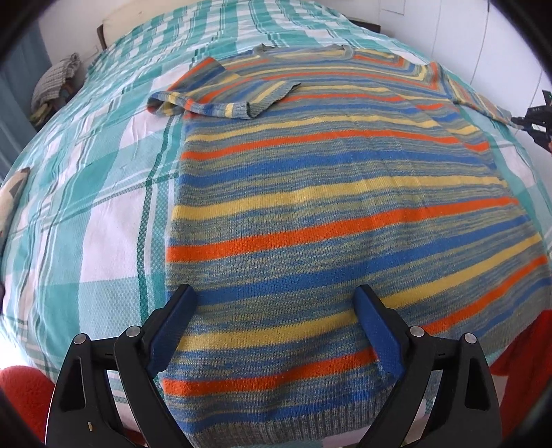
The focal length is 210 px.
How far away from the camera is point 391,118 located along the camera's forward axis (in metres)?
0.172

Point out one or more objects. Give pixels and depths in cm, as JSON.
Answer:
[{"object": "bed", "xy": [103, 224], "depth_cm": 14.7}]

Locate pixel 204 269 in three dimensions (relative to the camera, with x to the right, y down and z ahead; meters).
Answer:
(-0.038, 0.024, 0.117)

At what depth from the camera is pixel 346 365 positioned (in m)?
0.086

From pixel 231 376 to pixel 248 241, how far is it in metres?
0.076

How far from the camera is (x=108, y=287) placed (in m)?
0.120

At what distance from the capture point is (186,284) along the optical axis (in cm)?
11.2

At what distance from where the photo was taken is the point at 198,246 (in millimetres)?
123

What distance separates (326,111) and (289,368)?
0.690 feet

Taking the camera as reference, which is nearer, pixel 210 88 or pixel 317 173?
pixel 317 173

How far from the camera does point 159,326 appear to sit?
0.070 metres

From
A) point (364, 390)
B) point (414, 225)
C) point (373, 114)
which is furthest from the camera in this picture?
point (373, 114)

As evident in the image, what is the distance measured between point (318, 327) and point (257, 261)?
1.90 inches

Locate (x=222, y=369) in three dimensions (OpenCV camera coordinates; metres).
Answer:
(-0.025, 0.074, 0.090)

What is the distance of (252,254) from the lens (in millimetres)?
117

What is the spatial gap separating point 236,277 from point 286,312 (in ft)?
0.108

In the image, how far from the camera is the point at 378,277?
0.103 meters

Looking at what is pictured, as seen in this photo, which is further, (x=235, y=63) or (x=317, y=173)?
(x=235, y=63)
